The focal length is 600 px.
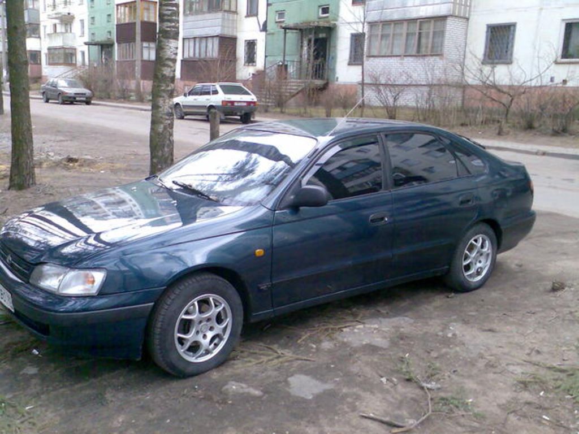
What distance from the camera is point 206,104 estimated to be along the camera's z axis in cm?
2638

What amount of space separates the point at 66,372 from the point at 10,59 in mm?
6131

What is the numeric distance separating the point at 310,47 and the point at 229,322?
34.4 m

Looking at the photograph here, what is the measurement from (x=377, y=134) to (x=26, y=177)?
6.23m

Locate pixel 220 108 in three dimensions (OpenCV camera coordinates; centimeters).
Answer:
(-290, -459, 2534)

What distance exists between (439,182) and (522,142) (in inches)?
625

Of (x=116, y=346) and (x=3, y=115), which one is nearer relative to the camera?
(x=116, y=346)

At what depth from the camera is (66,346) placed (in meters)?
3.48

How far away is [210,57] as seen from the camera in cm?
4216

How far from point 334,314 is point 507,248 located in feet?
6.28

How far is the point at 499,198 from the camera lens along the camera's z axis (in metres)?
5.35

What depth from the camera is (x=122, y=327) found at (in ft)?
11.4

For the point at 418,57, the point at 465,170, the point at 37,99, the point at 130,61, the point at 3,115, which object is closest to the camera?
the point at 465,170

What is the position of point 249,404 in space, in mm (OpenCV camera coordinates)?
(-230, 1069, 3414)

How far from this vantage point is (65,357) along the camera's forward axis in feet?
13.1

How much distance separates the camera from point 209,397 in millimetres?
3504

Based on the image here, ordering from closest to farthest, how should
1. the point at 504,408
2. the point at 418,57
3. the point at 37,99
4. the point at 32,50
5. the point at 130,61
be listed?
the point at 504,408 < the point at 418,57 < the point at 37,99 < the point at 130,61 < the point at 32,50

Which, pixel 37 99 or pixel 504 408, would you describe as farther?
pixel 37 99

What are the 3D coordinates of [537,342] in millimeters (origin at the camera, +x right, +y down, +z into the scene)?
(1756, 891, 4254)

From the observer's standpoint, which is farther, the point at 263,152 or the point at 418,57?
the point at 418,57

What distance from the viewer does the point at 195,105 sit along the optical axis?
89.0 feet

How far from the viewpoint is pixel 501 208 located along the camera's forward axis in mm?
5363

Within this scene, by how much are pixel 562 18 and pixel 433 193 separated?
24505 mm
